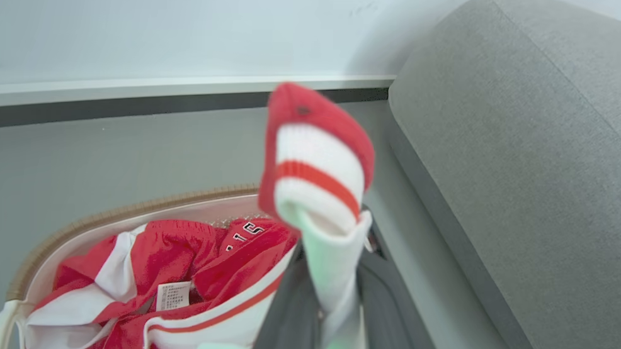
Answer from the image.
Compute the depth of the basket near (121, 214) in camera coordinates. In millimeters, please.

276

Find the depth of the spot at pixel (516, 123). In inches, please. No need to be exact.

14

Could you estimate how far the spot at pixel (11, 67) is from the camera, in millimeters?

386

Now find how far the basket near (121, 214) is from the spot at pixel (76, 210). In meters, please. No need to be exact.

0.19

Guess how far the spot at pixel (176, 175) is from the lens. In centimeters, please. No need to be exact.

48

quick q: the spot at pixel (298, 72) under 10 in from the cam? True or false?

false

